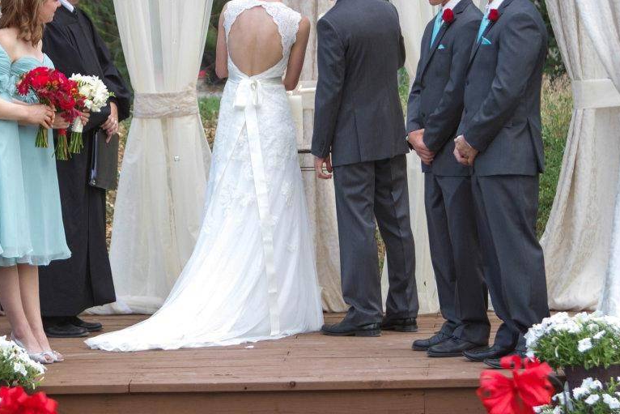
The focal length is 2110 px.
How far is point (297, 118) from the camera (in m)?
10.10
